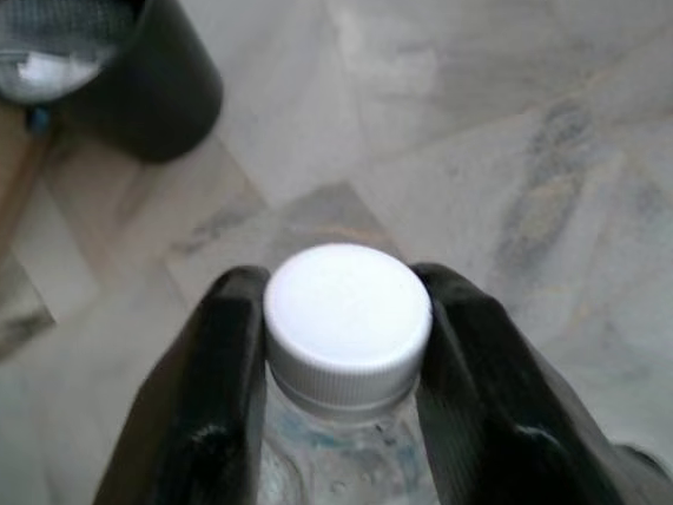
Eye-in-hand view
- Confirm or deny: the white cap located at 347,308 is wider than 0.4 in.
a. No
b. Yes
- b.
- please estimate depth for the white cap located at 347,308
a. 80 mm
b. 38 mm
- a.
